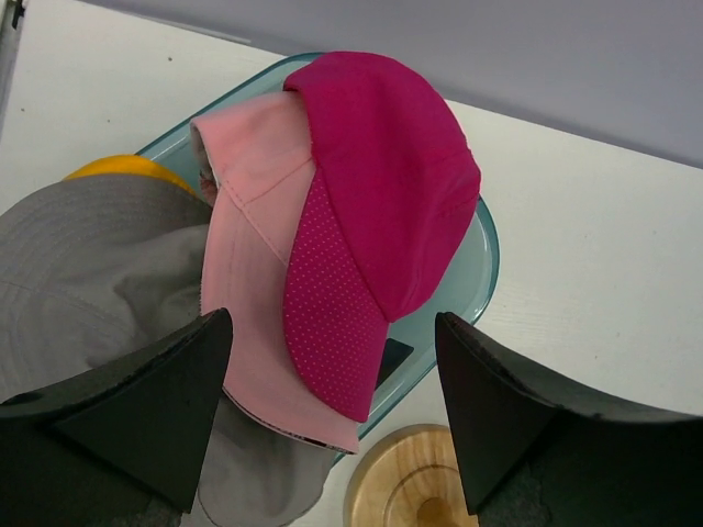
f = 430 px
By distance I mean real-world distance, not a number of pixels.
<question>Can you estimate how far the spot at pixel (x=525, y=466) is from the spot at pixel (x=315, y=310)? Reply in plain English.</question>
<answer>The estimated distance from the spot at pixel (x=525, y=466) to the spot at pixel (x=315, y=310) is 0.162 m.</answer>
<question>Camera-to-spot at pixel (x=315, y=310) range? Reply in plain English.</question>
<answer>The z-distance from the camera to the spot at pixel (x=315, y=310) is 0.229 m.</answer>
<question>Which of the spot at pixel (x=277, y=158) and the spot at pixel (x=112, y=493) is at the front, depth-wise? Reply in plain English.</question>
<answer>Of the two, the spot at pixel (x=277, y=158) and the spot at pixel (x=112, y=493), the one nearest the camera is the spot at pixel (x=112, y=493).</answer>
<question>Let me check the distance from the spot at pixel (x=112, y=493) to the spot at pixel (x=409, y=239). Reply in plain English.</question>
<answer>The 3D distance between the spot at pixel (x=112, y=493) and the spot at pixel (x=409, y=239) comes to 0.198 m.</answer>
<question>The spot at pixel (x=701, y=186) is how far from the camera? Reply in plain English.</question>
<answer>The spot at pixel (x=701, y=186) appears at a camera distance of 0.526 m.</answer>
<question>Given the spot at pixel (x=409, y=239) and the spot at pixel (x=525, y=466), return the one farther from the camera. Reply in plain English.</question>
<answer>Checking the spot at pixel (x=409, y=239) against the spot at pixel (x=525, y=466), the farther from the camera turns out to be the spot at pixel (x=409, y=239).</answer>
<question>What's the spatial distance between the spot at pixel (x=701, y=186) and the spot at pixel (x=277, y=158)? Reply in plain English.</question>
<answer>From the spot at pixel (x=701, y=186) to the spot at pixel (x=277, y=158) it is 0.550 m.</answer>
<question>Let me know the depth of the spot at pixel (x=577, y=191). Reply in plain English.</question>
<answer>Looking through the camera, the spot at pixel (x=577, y=191) is about 0.478 m away.</answer>
